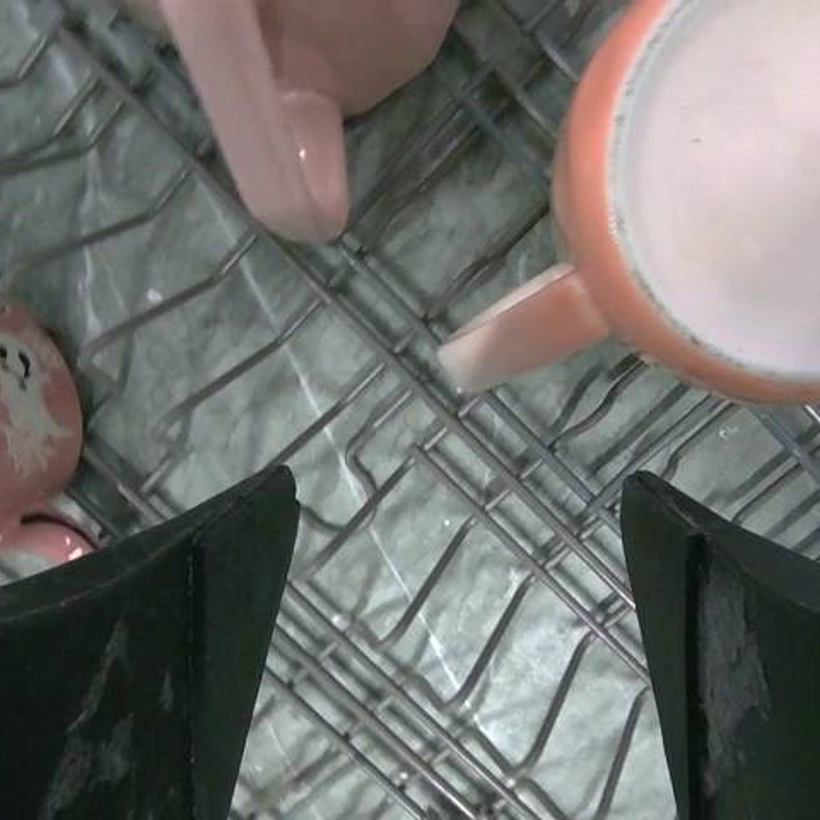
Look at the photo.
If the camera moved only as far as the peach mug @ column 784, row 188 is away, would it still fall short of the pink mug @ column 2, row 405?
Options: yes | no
yes
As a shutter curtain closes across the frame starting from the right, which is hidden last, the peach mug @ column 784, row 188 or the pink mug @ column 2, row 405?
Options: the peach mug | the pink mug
the pink mug
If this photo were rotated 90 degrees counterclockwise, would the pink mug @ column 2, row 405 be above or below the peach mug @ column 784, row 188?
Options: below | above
below
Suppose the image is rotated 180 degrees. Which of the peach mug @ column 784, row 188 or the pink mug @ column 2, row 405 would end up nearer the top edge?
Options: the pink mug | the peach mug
the pink mug
